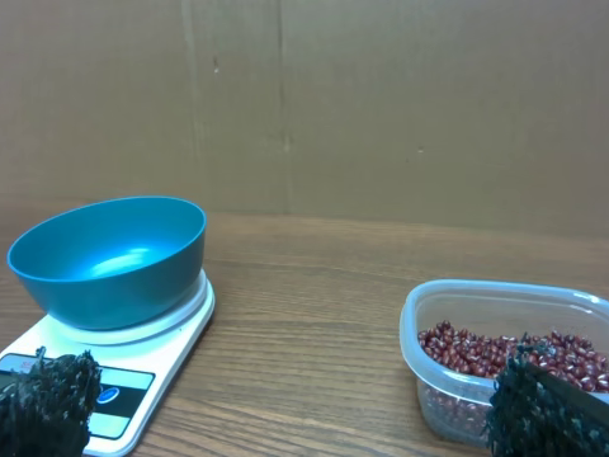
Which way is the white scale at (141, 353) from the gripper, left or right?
Left.
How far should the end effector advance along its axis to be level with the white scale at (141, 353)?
About 19.4 cm.
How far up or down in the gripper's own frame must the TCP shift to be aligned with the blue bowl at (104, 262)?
14.4 cm down.
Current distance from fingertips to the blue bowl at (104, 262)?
About 39.8 cm.
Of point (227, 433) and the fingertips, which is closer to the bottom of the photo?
Point (227, 433).
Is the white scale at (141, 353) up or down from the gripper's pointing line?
Down.
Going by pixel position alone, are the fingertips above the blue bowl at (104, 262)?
No.
